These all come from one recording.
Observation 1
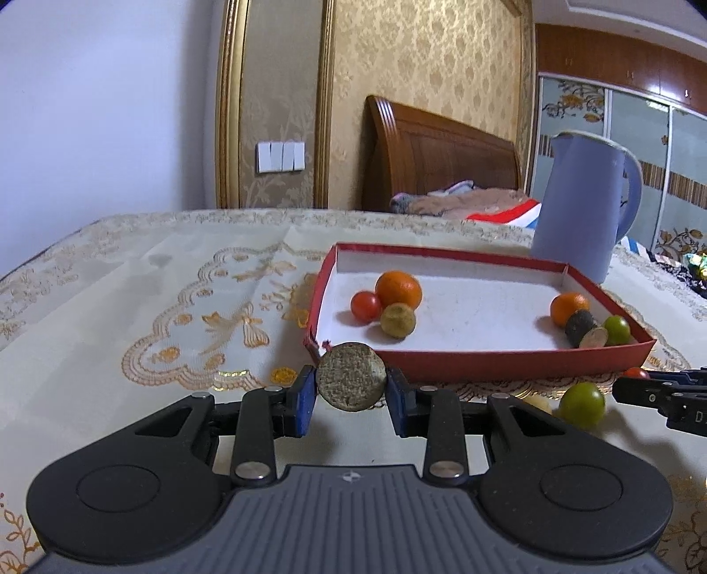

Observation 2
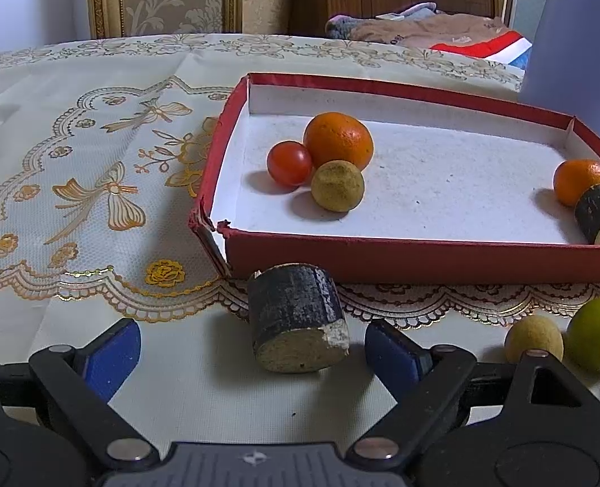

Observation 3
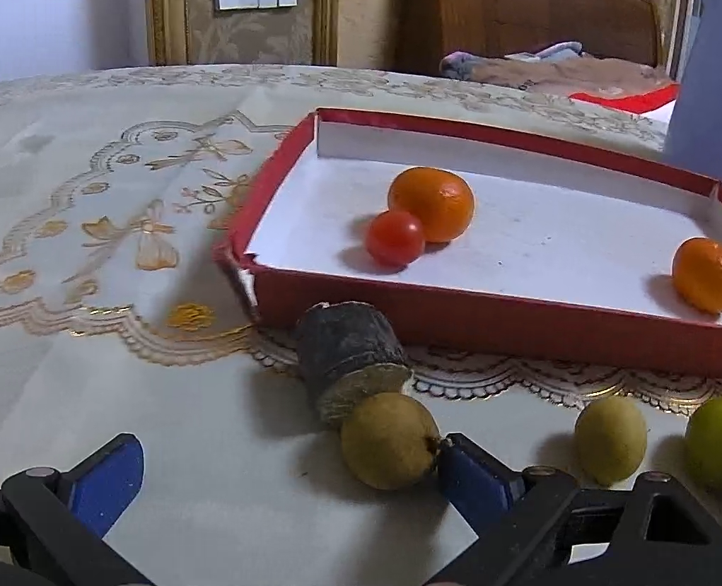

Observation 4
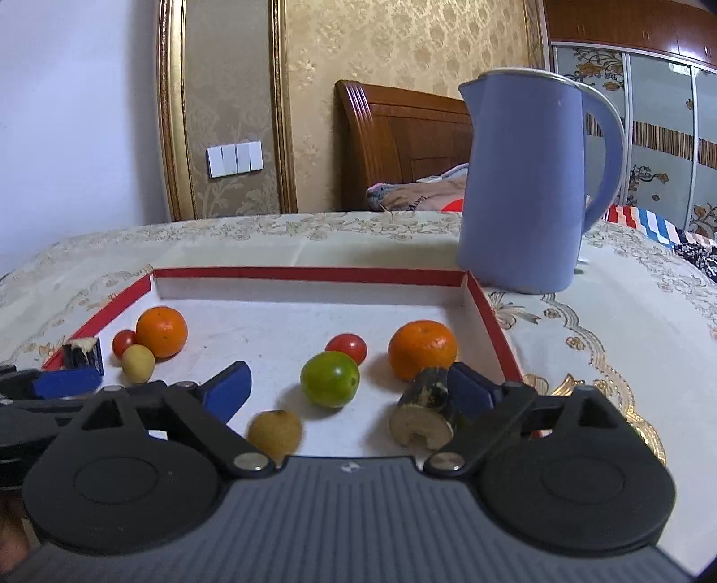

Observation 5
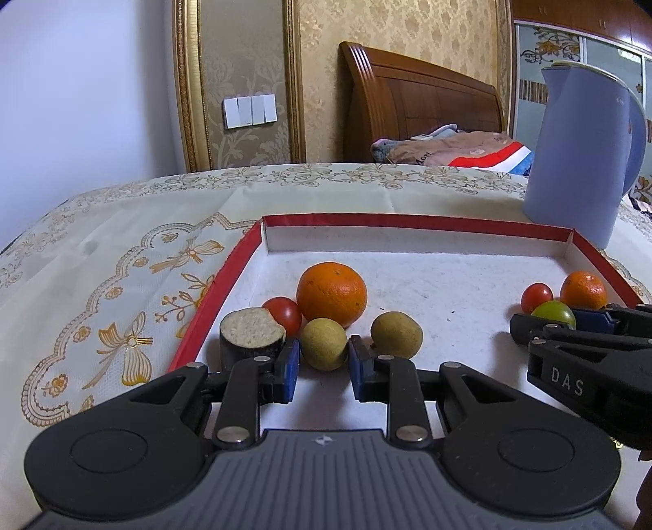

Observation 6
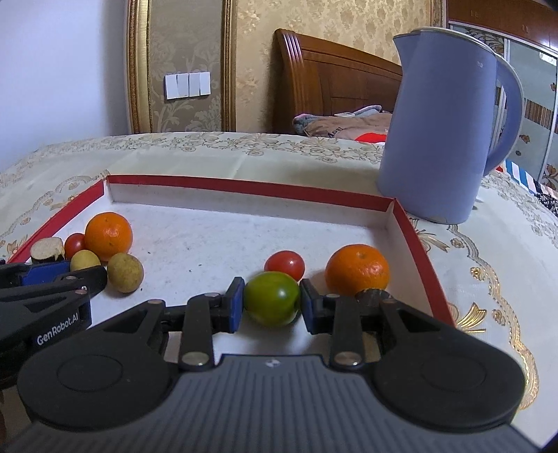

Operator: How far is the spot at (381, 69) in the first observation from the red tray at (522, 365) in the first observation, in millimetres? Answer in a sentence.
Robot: distance from the spot at (381, 69) in the first observation to the red tray at (522, 365) in the first observation is roughly 1369 mm
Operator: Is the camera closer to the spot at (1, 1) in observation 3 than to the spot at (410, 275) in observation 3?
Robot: No.
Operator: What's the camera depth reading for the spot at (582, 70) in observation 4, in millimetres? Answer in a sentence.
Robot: As far as I can tell, the spot at (582, 70) in observation 4 is 2209 mm from the camera.
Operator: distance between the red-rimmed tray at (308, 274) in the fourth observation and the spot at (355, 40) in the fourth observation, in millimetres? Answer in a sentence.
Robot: Going straight from the red-rimmed tray at (308, 274) in the fourth observation to the spot at (355, 40) in the fourth observation covers 1229 mm.
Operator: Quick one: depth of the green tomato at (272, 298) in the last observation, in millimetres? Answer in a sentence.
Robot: The green tomato at (272, 298) in the last observation appears at a camera distance of 137 mm.
